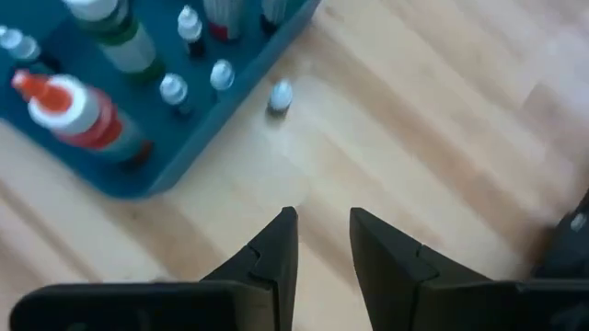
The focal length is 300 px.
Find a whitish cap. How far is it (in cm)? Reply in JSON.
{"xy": [280, 95], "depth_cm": 23.5}
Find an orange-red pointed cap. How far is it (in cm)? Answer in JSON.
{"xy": [55, 97], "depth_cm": 14.5}
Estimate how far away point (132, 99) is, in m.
0.26
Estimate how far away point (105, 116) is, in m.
0.17
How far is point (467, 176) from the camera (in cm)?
28.8
